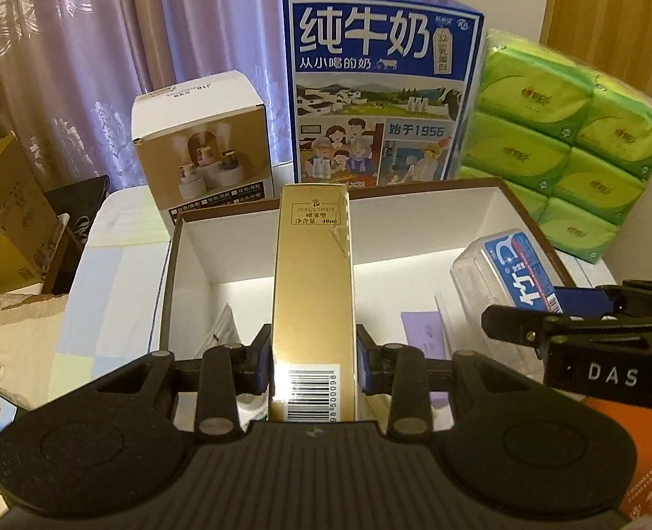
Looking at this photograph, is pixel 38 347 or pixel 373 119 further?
pixel 38 347

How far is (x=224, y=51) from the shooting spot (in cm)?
97.4

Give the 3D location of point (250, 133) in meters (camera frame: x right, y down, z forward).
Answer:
(-0.074, -0.128, 0.300)

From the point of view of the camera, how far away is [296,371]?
0.404 ft

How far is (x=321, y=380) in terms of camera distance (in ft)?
0.40

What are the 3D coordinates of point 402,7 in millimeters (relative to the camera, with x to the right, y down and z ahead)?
(84, -269, 264)

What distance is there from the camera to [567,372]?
0.10 meters

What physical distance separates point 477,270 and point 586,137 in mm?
283

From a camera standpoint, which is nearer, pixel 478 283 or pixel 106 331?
pixel 478 283

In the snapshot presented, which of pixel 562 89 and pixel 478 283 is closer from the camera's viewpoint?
pixel 478 283

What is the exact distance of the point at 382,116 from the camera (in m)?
0.37

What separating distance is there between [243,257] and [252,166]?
0.10 m

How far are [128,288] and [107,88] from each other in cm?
111.6

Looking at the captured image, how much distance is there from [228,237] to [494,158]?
1.063 ft

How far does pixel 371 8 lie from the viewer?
26.7 centimetres

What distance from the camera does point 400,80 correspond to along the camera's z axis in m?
0.34

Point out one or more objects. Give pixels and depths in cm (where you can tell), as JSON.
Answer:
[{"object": "orange box", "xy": [642, 449]}, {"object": "long gold carton", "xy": [312, 280], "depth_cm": 13.9}, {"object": "blue milk carton case", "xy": [380, 89], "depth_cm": 34.6}, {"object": "floss case", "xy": [510, 270], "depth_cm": 16.7}, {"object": "purple card", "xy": [423, 328], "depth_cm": 33.3}, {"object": "white-and-brown humidifier box", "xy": [201, 143], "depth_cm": 28.3}]

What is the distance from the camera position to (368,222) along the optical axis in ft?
1.10
